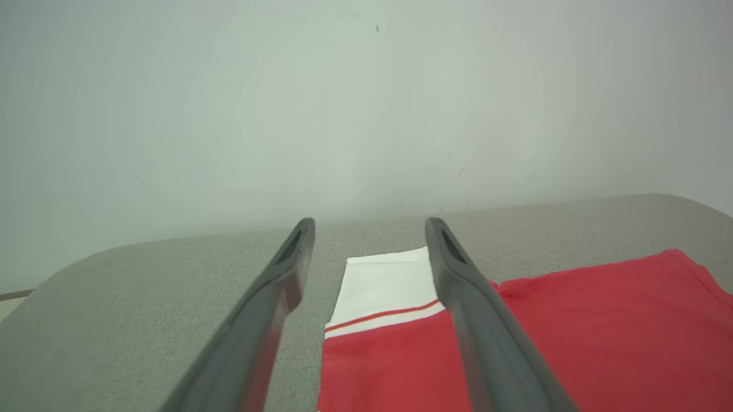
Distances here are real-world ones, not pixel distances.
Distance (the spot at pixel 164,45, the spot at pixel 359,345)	451 mm
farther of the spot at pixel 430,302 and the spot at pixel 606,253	the spot at pixel 606,253
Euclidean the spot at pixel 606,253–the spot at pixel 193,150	593 mm
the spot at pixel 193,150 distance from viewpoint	444 mm
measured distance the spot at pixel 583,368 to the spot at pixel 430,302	123 mm
